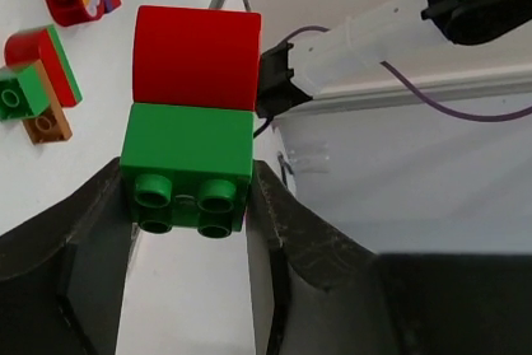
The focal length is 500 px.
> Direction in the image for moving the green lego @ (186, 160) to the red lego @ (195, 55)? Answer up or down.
up
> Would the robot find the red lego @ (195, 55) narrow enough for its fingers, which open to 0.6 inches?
no
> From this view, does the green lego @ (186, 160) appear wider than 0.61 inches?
yes
